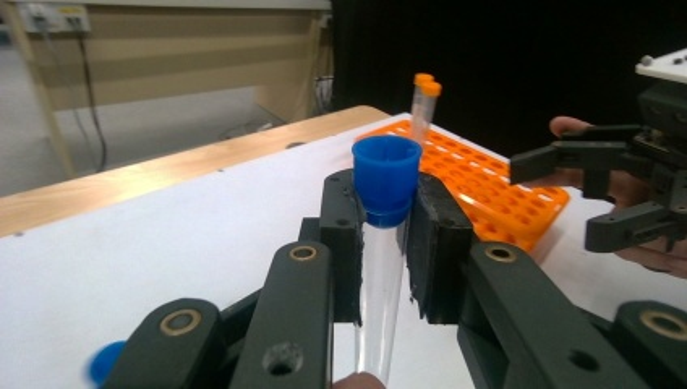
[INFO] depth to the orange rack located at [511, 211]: 36cm
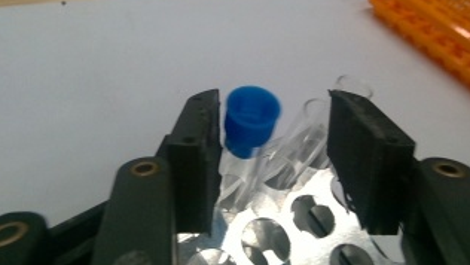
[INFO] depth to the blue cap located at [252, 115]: 10cm
